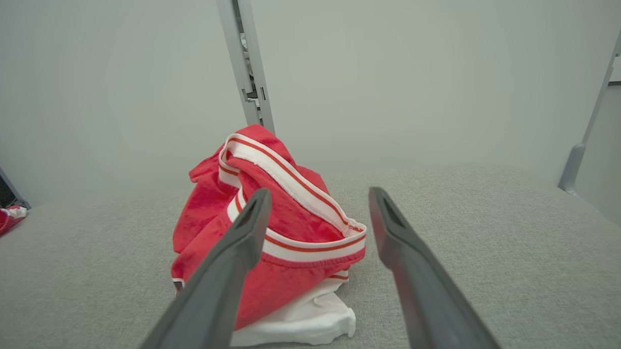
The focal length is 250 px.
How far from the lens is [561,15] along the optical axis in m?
0.578

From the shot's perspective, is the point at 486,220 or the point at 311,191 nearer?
the point at 311,191

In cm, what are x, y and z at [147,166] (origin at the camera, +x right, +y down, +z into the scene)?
(-55.5, -2.5, 83.7)

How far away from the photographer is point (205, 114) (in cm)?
74.2

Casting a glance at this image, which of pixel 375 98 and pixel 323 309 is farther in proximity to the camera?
pixel 375 98

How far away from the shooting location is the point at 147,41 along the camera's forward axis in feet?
2.166

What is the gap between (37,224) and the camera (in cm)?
42.5

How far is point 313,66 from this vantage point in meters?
0.661

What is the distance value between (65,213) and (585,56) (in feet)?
4.153

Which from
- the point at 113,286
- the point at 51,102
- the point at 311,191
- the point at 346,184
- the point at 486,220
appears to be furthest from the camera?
the point at 51,102

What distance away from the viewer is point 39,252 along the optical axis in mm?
343

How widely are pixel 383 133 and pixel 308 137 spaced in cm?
22.2

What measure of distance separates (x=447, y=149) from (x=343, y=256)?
68.5cm

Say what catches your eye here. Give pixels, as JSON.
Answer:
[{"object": "white-and-red ribbed band", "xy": [311, 247]}]

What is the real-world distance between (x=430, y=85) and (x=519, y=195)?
422 millimetres

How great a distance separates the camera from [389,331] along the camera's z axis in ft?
0.654

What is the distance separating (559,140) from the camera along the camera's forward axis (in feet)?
2.365

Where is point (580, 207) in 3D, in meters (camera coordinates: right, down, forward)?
(0.365, 0.044, 0.318)
